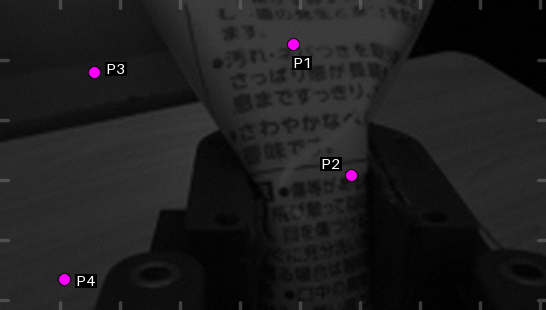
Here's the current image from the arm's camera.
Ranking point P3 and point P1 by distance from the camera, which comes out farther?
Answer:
point P3
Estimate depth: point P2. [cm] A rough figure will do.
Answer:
about 9 centimeters
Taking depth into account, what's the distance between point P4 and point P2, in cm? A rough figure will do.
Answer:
about 21 centimeters
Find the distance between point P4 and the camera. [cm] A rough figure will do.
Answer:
about 27 centimeters
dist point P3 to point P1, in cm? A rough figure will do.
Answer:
about 147 centimeters
